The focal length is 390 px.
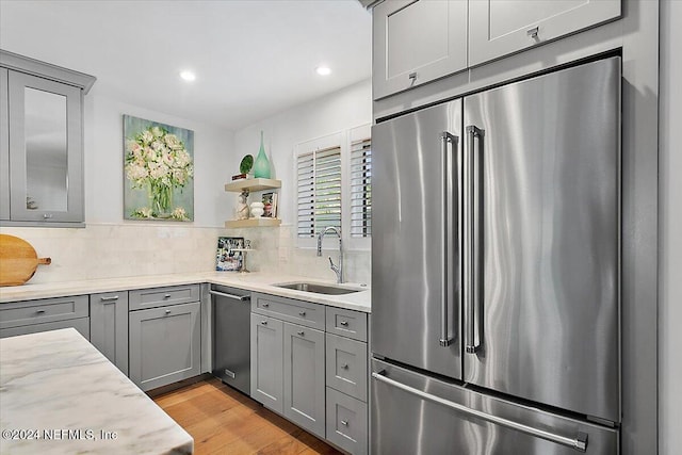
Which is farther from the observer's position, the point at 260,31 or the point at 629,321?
the point at 260,31

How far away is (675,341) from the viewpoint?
1083 mm

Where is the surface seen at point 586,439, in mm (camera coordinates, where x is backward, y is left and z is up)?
(-1186, -752, -649)

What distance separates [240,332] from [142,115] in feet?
7.12

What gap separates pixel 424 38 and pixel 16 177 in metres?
2.73

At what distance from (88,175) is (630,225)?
3640mm

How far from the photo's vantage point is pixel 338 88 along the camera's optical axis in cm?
310

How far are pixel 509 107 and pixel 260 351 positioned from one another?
7.36ft

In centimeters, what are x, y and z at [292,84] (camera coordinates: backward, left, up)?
(-300, 38, 110)

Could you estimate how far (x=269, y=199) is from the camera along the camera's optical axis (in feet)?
12.1

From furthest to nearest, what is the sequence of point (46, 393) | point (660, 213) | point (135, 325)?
point (135, 325) > point (660, 213) > point (46, 393)

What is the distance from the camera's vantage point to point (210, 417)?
274 cm

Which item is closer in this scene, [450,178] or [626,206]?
[626,206]

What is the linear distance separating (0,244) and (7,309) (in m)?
0.65

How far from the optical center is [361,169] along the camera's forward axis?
9.43ft

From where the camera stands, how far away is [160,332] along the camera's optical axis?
9.96ft

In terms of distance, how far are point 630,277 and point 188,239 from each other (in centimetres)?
359

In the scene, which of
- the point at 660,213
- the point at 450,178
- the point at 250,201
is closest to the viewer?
the point at 660,213

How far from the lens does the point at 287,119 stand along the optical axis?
360 centimetres

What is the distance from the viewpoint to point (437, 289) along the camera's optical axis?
4.97 feet

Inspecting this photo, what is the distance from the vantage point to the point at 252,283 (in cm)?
288

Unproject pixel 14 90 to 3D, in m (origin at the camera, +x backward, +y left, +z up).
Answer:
(-2.56, 2.16, 0.91)

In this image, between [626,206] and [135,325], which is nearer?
[626,206]
